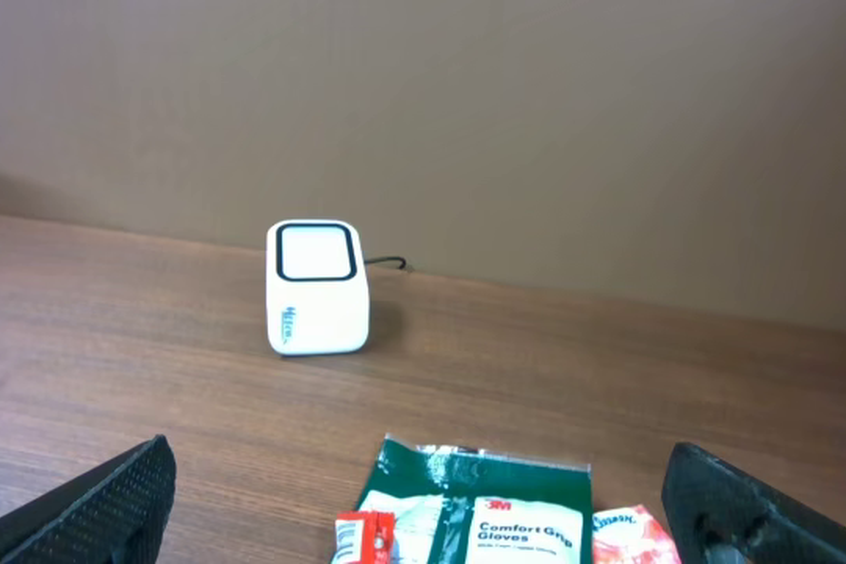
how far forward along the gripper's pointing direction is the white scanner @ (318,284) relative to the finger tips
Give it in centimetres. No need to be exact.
33
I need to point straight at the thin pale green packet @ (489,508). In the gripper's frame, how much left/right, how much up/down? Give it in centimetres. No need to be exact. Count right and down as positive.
4, 17
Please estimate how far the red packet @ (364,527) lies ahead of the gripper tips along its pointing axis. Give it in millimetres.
123
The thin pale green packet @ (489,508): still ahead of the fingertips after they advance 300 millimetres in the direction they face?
no
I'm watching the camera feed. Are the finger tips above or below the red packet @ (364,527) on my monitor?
above
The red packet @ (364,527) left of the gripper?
yes
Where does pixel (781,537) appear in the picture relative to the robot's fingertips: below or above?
below
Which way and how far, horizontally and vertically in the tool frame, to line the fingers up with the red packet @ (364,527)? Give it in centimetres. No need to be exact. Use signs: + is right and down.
-3, 17
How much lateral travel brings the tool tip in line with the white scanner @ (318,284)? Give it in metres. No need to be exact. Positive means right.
-0.09
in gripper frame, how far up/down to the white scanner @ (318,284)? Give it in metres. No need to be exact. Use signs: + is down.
0.12
